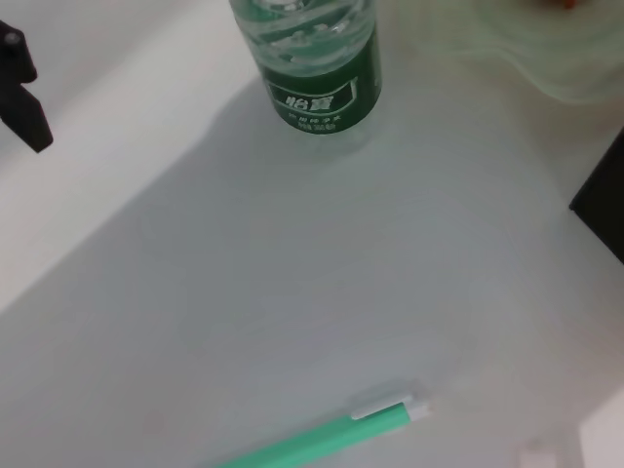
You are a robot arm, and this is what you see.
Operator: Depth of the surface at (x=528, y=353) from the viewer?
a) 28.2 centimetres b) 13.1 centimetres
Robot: a) 28.2 centimetres
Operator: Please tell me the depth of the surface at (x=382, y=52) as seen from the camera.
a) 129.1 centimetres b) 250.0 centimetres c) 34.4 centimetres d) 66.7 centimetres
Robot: c) 34.4 centimetres
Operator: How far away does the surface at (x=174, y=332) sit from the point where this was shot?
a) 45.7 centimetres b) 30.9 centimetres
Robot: b) 30.9 centimetres
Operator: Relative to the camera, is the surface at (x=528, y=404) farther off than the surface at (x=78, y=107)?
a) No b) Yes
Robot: a) No
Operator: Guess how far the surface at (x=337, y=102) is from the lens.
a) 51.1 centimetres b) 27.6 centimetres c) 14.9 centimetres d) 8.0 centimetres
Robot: b) 27.6 centimetres
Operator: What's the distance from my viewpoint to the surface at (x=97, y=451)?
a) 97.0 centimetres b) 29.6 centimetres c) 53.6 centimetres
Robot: b) 29.6 centimetres
